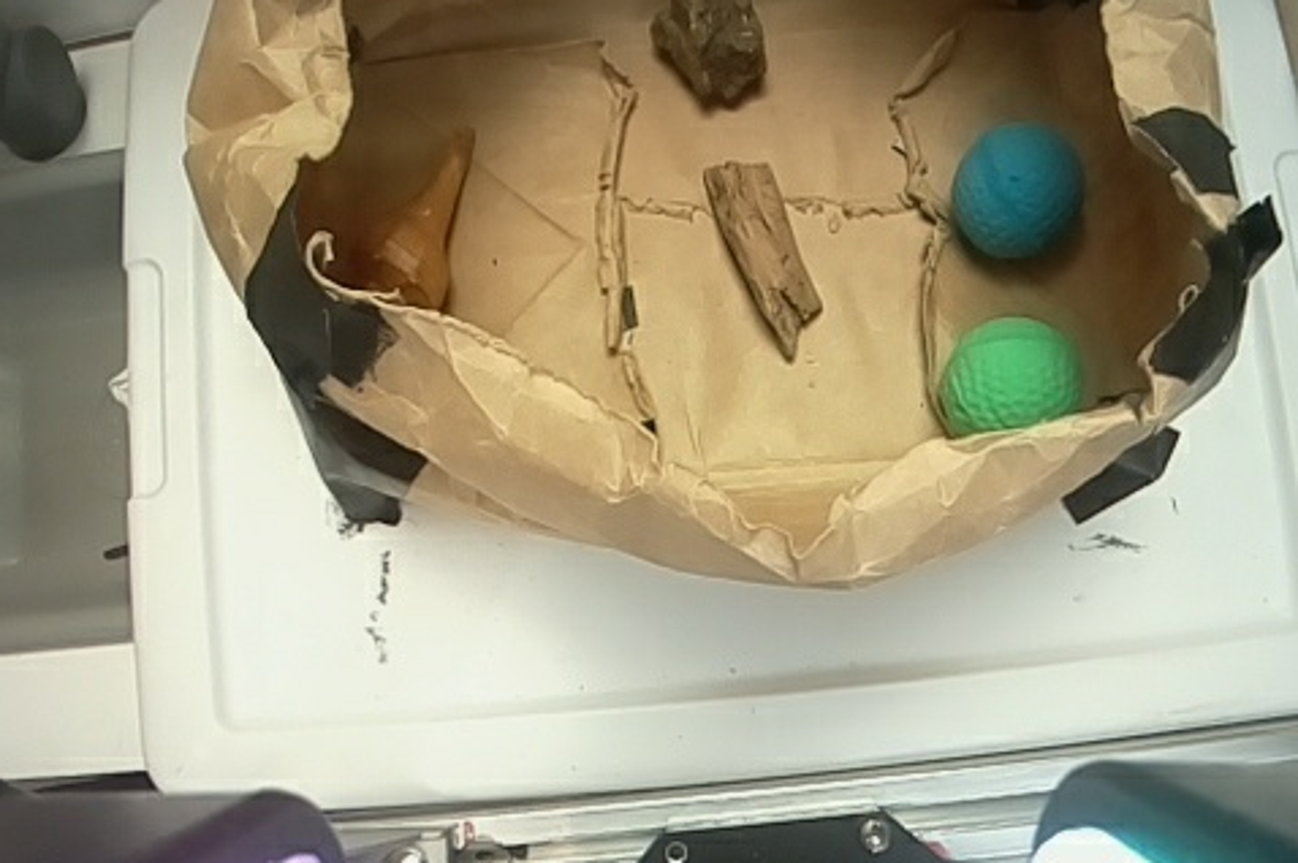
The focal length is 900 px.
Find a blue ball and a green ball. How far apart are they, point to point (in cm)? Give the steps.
Blue ball: at (1016, 194), depth ≈ 27.1 cm
Green ball: at (1011, 375), depth ≈ 25.3 cm
Offset across the image ≈ 6.0 cm
Depth offset = 27.1 - 25.3 = 1.8 cm
Total distance = √(offset across the image² + depth offset²) = √(6.0² + 1.8²) = 6.3 cm
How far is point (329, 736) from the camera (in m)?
0.291
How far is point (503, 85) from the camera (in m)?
0.310
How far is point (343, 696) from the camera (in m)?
0.292
